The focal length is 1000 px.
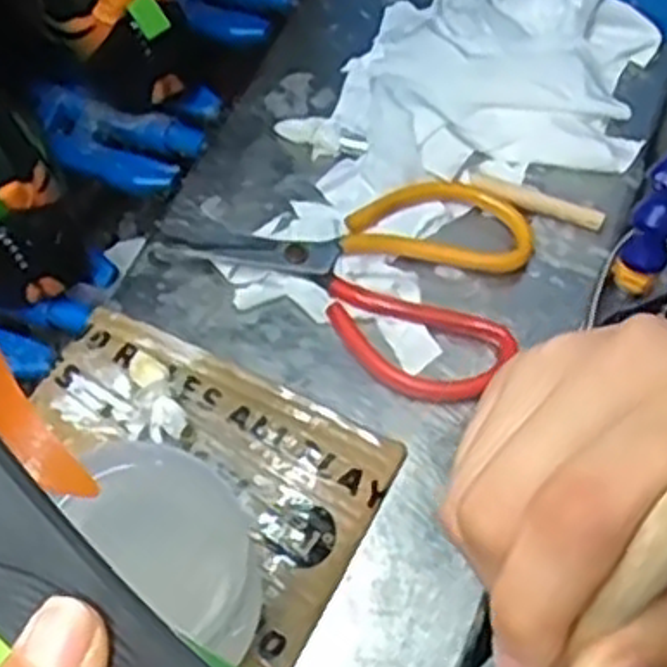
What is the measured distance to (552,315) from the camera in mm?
540

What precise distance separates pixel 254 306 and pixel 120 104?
19.2 cm

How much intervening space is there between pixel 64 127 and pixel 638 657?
1.853ft

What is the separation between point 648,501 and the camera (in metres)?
0.169

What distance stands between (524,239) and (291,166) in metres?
0.144

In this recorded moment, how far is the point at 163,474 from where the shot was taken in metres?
0.407

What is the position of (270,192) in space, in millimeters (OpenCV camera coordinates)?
(-36, -81, 580)

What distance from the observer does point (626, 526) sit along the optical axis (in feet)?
0.552

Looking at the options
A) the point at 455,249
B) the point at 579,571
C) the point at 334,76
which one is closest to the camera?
the point at 579,571

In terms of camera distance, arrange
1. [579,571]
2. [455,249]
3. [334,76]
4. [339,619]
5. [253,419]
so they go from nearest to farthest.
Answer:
[579,571] < [339,619] < [253,419] < [455,249] < [334,76]

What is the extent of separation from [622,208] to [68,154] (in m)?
0.344

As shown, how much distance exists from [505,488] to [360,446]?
29.7 cm

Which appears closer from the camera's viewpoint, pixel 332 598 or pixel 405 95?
pixel 332 598

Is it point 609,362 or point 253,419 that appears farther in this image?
point 253,419

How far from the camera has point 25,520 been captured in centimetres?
19.3

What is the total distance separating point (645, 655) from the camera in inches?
7.11

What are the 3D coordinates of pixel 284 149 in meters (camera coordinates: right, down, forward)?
(-0.029, -0.109, 0.600)

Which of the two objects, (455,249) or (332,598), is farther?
(455,249)

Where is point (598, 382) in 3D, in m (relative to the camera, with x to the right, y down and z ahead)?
(0.049, 0.009, 0.186)

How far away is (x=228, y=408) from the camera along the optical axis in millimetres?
487

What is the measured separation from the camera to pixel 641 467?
173mm

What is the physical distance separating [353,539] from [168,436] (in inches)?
3.92

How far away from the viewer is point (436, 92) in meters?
0.585
